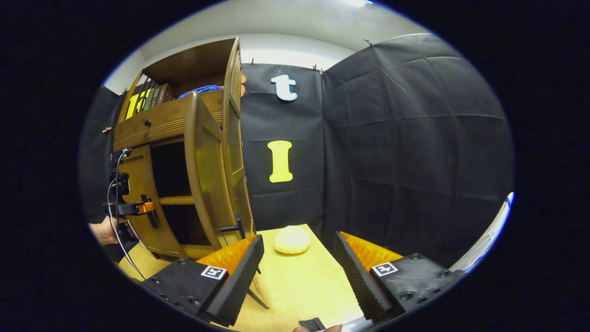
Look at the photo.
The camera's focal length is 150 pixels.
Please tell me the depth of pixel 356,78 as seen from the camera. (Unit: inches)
28 in
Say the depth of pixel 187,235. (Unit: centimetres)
55 cm
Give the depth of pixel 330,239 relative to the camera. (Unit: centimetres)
109 cm
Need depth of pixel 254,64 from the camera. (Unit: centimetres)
86 cm
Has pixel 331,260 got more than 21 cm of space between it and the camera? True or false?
true
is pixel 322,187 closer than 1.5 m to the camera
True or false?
true
